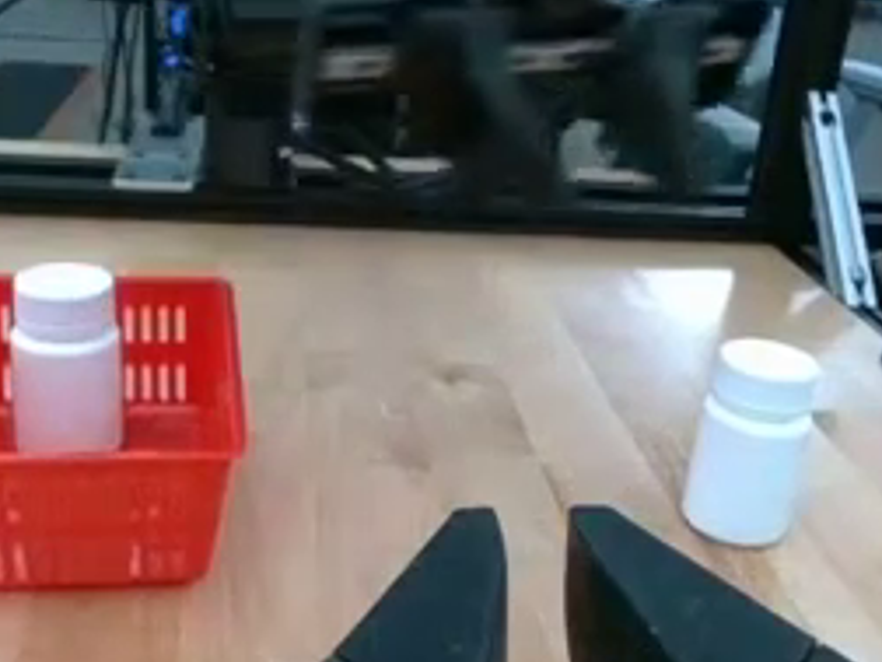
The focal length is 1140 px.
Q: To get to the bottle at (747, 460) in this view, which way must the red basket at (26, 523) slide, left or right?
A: Right.
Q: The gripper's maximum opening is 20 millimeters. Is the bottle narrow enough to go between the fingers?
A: No.
